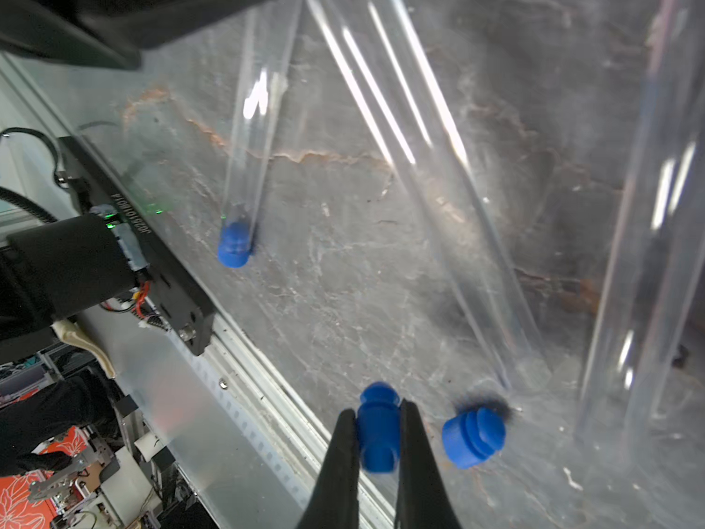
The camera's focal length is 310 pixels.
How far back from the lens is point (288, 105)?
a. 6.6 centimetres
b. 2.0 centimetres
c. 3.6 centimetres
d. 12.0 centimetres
d
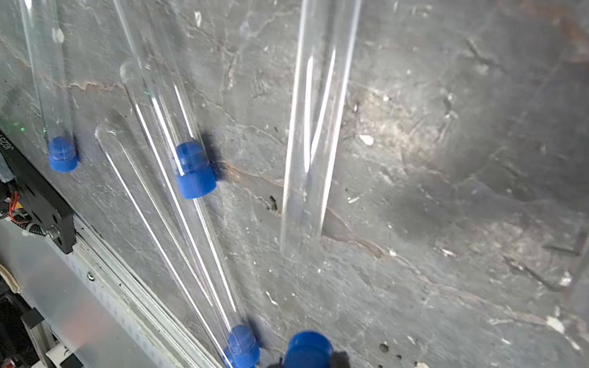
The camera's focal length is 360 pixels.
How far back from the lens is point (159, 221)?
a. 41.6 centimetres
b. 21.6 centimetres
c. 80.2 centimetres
b
